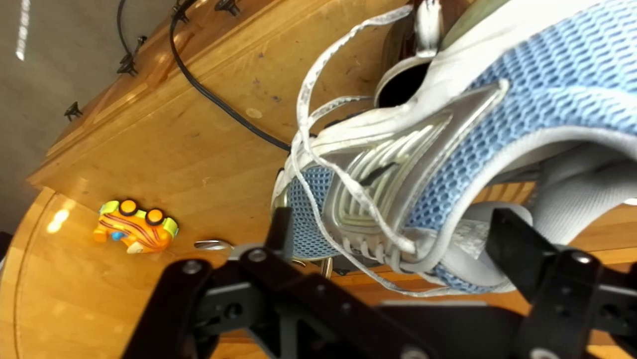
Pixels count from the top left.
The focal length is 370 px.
For a two-finger grasp, how wide is the orange toy at [134, 228] (millimetres)? Just the number.
76
Looking at this photo, what's the depth of the orange toy at [134, 228] (millimetres)? Just the number.
595
